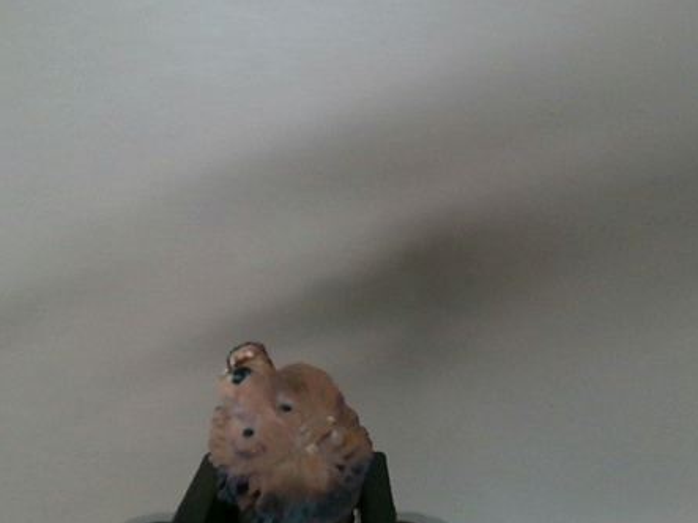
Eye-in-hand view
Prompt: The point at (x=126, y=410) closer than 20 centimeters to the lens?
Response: no

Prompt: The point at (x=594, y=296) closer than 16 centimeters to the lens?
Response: no

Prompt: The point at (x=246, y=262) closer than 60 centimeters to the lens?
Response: yes

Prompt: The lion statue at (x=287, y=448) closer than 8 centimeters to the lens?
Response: no

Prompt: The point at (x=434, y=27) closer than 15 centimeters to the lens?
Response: no

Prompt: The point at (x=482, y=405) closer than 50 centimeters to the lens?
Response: yes

